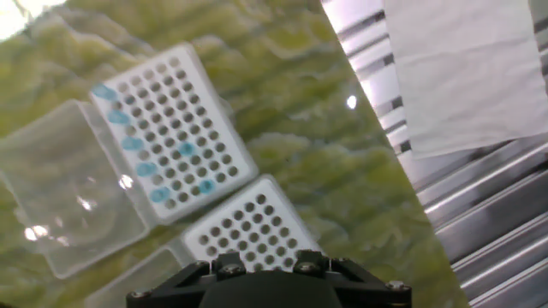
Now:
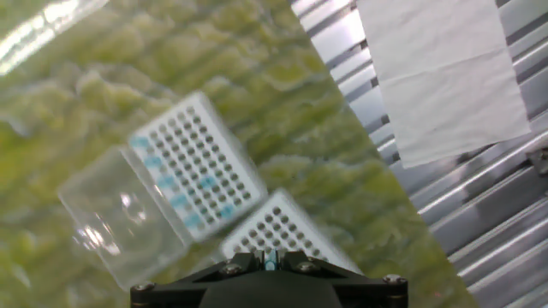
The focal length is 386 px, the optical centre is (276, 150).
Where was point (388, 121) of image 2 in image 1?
[401, 104]
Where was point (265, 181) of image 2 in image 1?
[255, 160]
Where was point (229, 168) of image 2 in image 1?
[215, 136]
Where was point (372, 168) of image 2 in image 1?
[378, 156]
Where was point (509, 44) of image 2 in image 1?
[536, 31]
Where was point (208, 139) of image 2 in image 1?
[193, 98]
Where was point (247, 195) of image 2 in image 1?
[235, 171]
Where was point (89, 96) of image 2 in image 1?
[46, 37]
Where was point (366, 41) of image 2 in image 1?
[383, 13]
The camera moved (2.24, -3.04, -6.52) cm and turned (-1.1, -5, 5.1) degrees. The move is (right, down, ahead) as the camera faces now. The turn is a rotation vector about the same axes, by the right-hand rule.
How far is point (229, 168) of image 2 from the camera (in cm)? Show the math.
In image 1: (215, 136)
Lens distortion: small
With the camera's turn undone = (215, 136) rotated by (1.1, 5, -5.1) degrees = (248, 133)
Shift in y = 133 - 168 = -35 px
Pixels from centre = 133 - 150 = -17 px
Depth = (focal length × move down - pixels from centre × move ahead) / shift = (386 × (-3.04) - (-17) × (-6.52)) / (-35) = (-1173.44 - 110.84) / (-35) = -1284.28 / (-35) = 36.7 cm
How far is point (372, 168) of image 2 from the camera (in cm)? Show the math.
In image 1: (378, 156)
Lens distortion: small
With the camera's turn undone = (378, 156) rotated by (1.1, 5, -5.1) degrees = (415, 138)
Shift in x = 415 - 372 = 43 px
Pixels from centre = 415 - 276 = 139 px
Depth = (focal length × move right - pixels from centre × move ahead) / shift = (386 × 2.24 - 139 × (-6.52)) / 43 = (864.64 - (-906.28)) / 43 = 1770.92 / 43 = 41.2 cm
